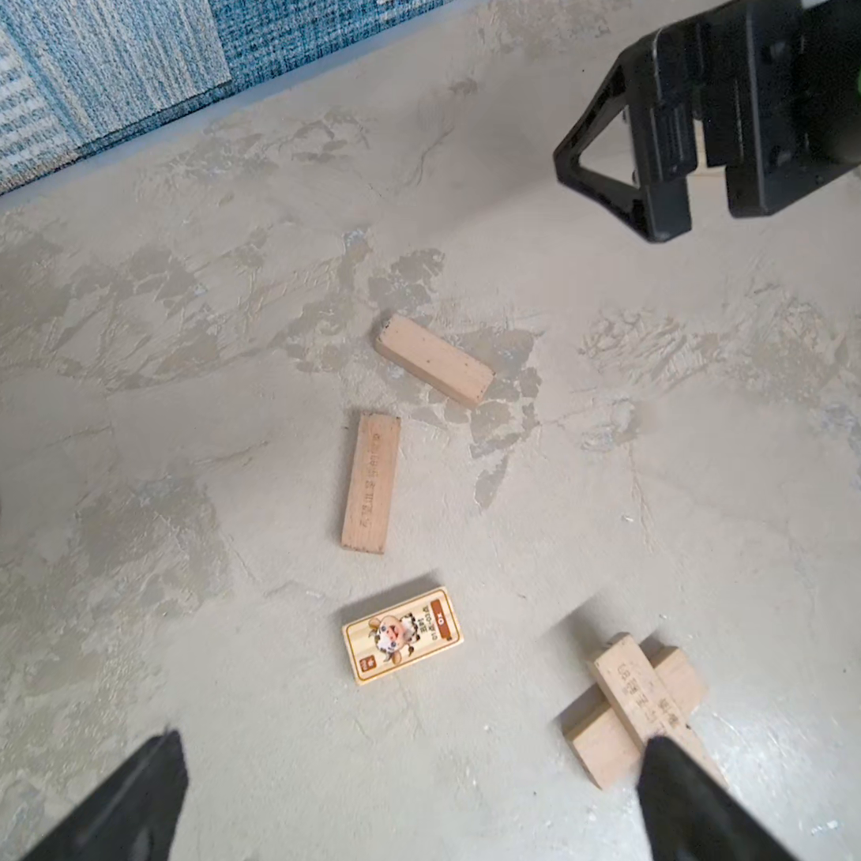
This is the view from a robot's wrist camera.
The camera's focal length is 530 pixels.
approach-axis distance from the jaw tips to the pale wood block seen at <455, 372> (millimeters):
244
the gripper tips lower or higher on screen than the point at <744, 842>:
higher
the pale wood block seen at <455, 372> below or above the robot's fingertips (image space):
above
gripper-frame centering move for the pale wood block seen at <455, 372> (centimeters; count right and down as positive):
(+3.0, +4.1)
